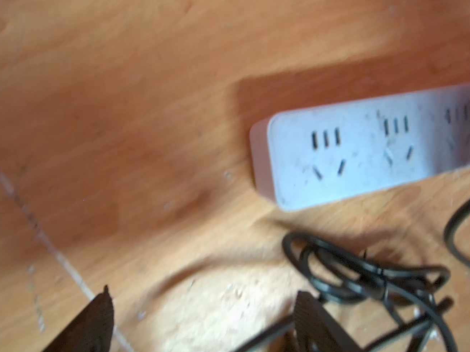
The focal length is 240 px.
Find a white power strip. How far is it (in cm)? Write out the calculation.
Position in the image: (336, 151)
Edge pixels: (394, 95), (408, 182)
Apparent size = √((408 - 394)² + (182 - 95)²) = 88 px
True size ≈ 4.3 cm
Depth = focal length × true size / apparent size = 240 × 4.3 / 88 = 11.7 cm
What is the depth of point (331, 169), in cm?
11.8
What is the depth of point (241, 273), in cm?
13.8
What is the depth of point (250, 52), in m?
0.136
